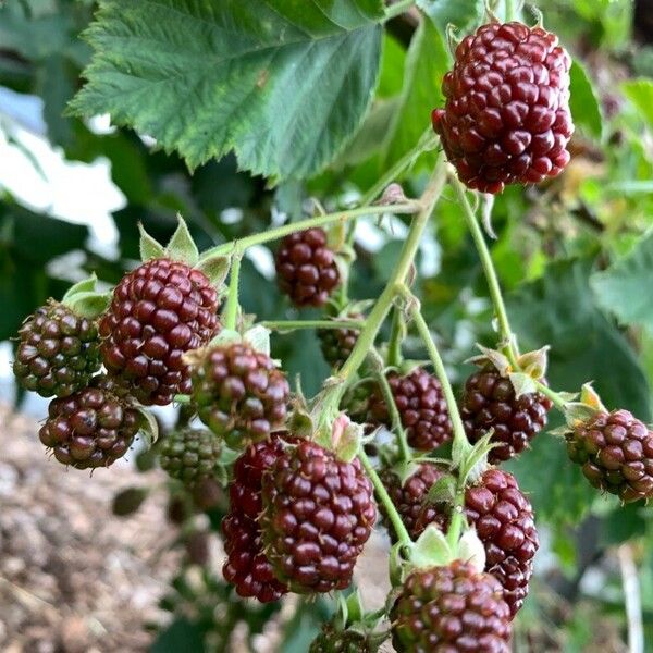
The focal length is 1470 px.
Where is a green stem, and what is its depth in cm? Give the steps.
Position in the image: (391, 285)
Opposite edges: (334, 405), (445, 168)
Apparent size = √((445 - 334)² + (405 - 168)²) = 262 px
Physical size ≈ 4.4 cm
Distance from the camera = focal length × physical size / apparent size = 1470 × 4.4 / 262 = 24.7 cm
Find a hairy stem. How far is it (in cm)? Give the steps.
Position in the image: (384, 499)
Opposite edges: (360, 448), (408, 544)
Apparent size = √((408 - 360)² + (544 - 448)²) = 107 px
Physical size ≈ 1.6 cm
Distance from the camera = focal length × physical size / apparent size = 1470 × 1.6 / 107 = 22.0 cm
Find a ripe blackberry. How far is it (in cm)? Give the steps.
Position in the image: (506, 108)
Opposite edges: (495, 191), (517, 23)
Apparent size = √((517 - 495)² + (191 - 23)²) = 169 px
Physical size ≈ 2.5 cm
Distance from the camera = focal length × physical size / apparent size = 1470 × 2.5 / 169 = 21.7 cm
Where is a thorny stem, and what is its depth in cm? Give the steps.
Position in the image: (311, 224)
Opposite edges: (202, 255), (418, 202)
Apparent size = √((418 - 202)² + (255 - 202)²) = 222 px
Physical size ≈ 3.5 cm
Distance from the camera = focal length × physical size / apparent size = 1470 × 3.5 / 222 = 23.2 cm
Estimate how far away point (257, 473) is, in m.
0.217
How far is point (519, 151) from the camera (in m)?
0.217
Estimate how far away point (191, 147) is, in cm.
26.4
